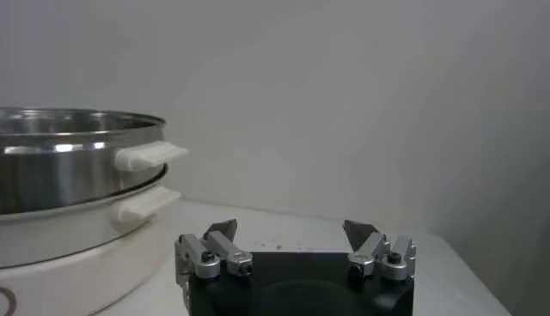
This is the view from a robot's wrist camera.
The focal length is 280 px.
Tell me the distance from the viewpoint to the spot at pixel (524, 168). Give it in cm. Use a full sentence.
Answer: Along the camera's viewing axis, the spot at pixel (524, 168) is 56.6 cm out.
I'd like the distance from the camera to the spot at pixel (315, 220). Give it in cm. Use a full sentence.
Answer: The camera sees the spot at pixel (315, 220) at a depth of 64.9 cm.
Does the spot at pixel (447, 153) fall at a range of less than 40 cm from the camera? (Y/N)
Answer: N
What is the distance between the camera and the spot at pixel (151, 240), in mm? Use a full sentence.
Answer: From the viewpoint of this photo, the spot at pixel (151, 240) is 394 mm away.
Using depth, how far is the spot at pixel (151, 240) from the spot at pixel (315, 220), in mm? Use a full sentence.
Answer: The segment joining the spot at pixel (151, 240) and the spot at pixel (315, 220) has a length of 368 mm.
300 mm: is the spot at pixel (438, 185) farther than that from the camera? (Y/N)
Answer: Y
